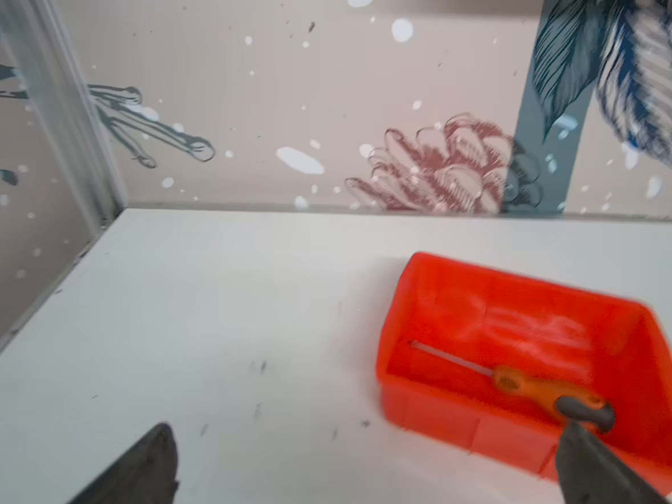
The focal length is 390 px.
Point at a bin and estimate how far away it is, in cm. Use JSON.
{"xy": [464, 425], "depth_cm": 25.9}
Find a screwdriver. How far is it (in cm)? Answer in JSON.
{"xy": [528, 386], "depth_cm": 30.1}
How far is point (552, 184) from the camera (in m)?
0.524
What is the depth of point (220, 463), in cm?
27.2
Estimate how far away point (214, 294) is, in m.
0.395
